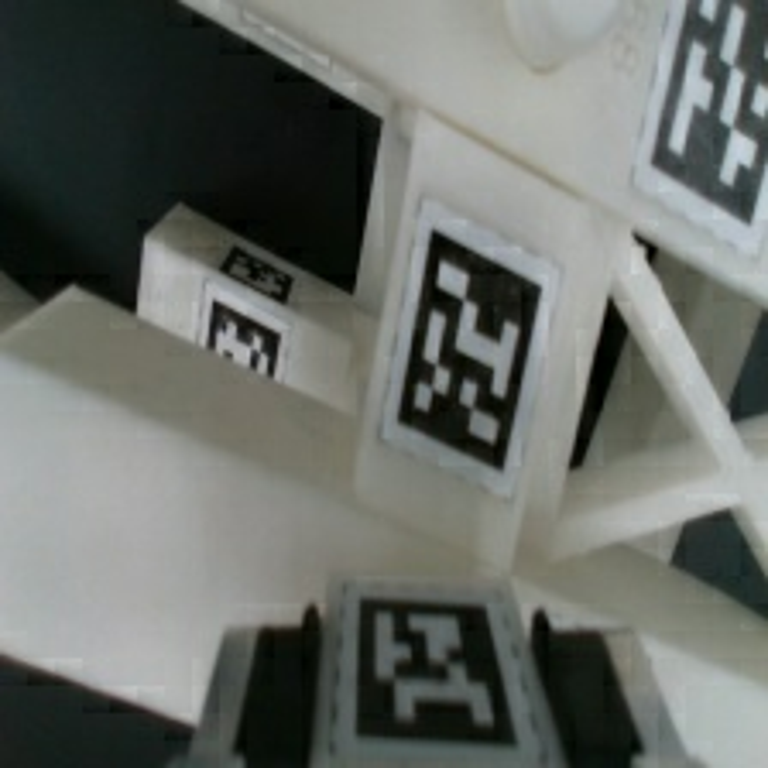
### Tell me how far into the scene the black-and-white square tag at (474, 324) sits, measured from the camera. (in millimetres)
95 millimetres

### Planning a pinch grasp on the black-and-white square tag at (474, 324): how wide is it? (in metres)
0.025 metres

